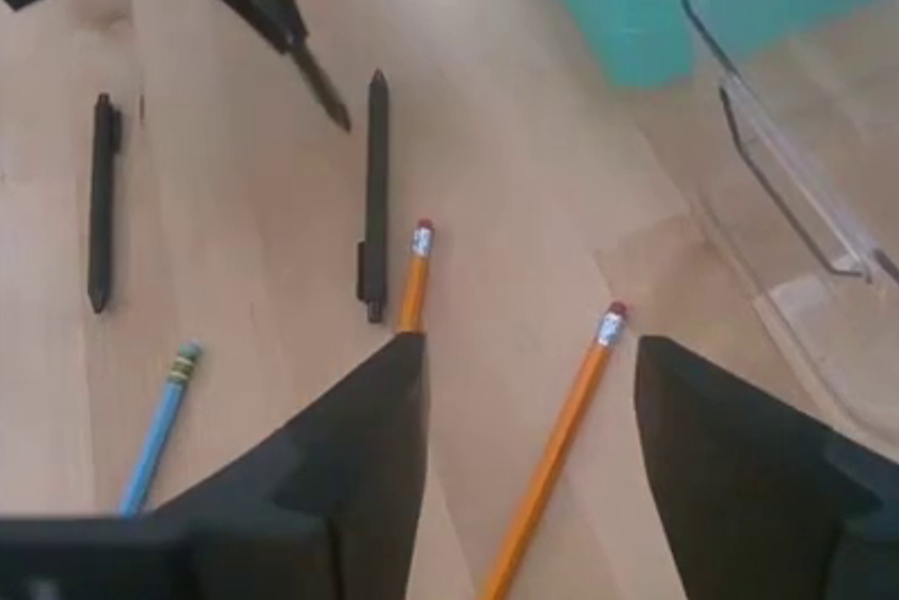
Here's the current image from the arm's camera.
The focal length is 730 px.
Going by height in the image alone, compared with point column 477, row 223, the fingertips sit lower.
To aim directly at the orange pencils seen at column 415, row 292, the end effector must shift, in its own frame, down.
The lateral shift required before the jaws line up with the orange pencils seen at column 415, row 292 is 1.4 inches left.
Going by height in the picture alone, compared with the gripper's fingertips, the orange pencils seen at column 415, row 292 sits higher.
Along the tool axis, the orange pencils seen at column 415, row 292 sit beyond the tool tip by 7.7 inches.
